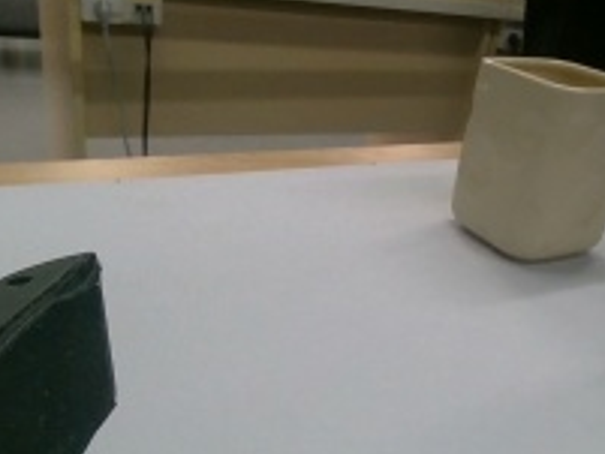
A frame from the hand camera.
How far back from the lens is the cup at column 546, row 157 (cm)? 35.3
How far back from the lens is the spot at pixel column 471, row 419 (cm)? 24.9
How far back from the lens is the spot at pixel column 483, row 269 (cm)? 37.5
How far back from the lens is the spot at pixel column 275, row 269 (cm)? 35.0
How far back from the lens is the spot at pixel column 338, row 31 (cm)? 176.4
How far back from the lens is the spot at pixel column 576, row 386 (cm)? 27.6
